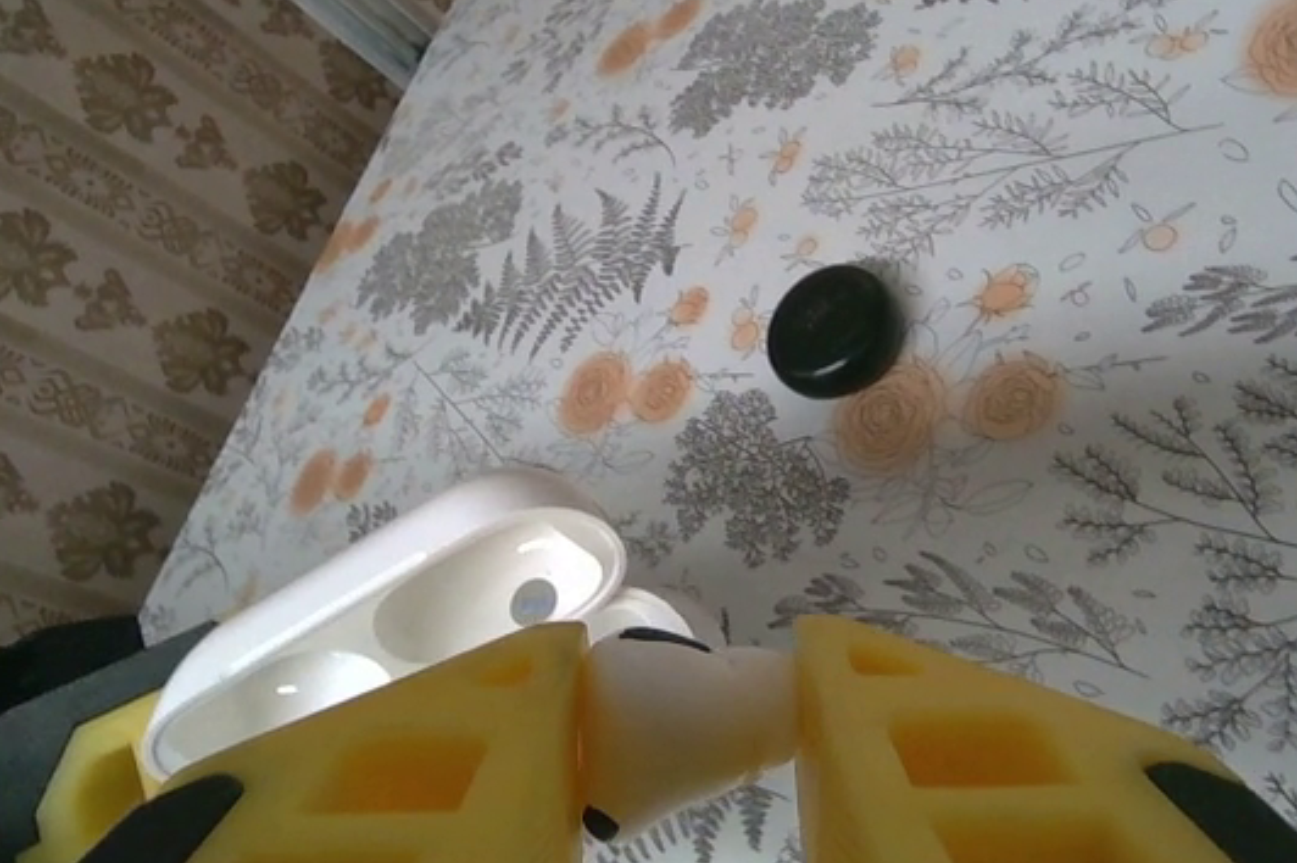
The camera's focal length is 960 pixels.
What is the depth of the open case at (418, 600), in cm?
11.0
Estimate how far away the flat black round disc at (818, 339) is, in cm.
32.7
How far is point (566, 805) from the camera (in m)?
0.073
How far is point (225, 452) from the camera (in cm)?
63.2
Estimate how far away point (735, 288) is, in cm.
39.1
